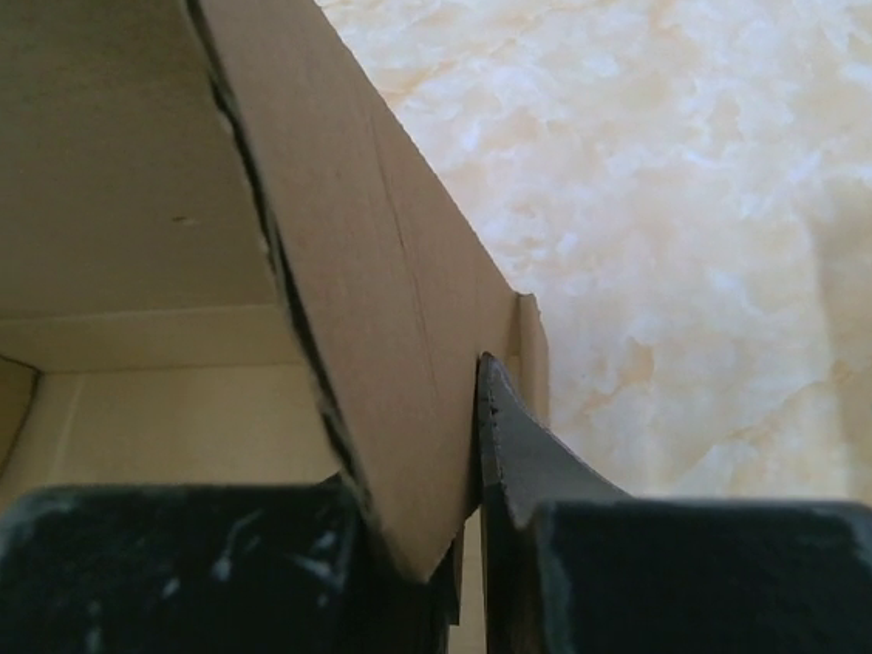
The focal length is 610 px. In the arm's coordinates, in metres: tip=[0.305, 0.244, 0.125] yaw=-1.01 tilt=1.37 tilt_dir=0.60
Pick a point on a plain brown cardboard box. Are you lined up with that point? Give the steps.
Plain brown cardboard box: pixel (169, 122)
Where the gripper would land if lowered straight down: (474, 371)
Offset right in the picture ≈ -0.048 m
Offset up in the picture ≈ 0.031 m
Picture right, in the arm's axes = (cos(yaw), sin(yaw)) = (cos(-1.01), sin(-1.01)) = (0.532, -0.847)
Picture up, in the arm's axes = (-sin(yaw), cos(yaw)) = (0.847, 0.532)
Move = offset right · picture right + offset up · picture up = -0.048 · (0.532, -0.847) + 0.031 · (0.847, 0.532) = (0.001, 0.057) m
Target = tip + move = (0.305, 0.244) + (0.001, 0.057) = (0.306, 0.301) m
Distance to move = √(0.001² + 0.057²) = 0.057 m
Lined up (within 0.02 m)? 0.057 ≥ 0.02, so no
